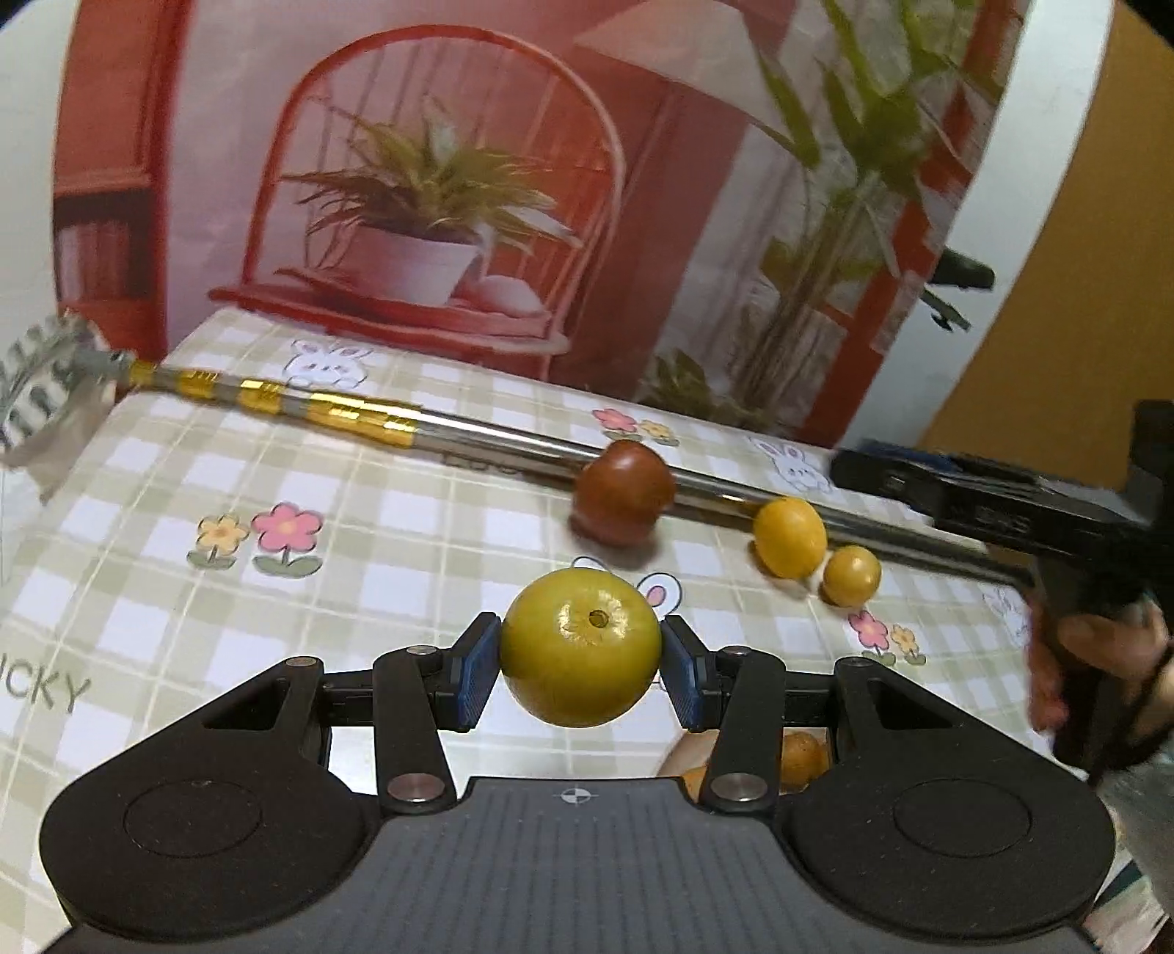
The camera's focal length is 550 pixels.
If this photo were mirrored horizontally, would the smaller yellow fruit at [850, 576] appear to the left or right of the yellow-green round fruit at [581, 646]?
=> Left
Between the smaller yellow fruit at [850, 576] and the brown-red fruit at [623, 490], which would max() with key set to pixel x return, the smaller yellow fruit at [850, 576] or the brown-red fruit at [623, 490]?
=> The smaller yellow fruit
Cutting a taut straight cable from the camera to each object, which object, the yellow-green round fruit at [581, 646] or the brown-red fruit at [623, 490], gets the shorter cable?
=> The yellow-green round fruit
If an ultrasonic sensor beside the lens pinged both, which echo would return last: the yellow-green round fruit at [581, 646] or the brown-red fruit at [623, 490]?
=> The brown-red fruit
Cropping in from just one edge, from which edge, top or bottom, would the yellow-green round fruit at [581, 646] survive longer than the brown-red fruit at [623, 490]?
=> Top
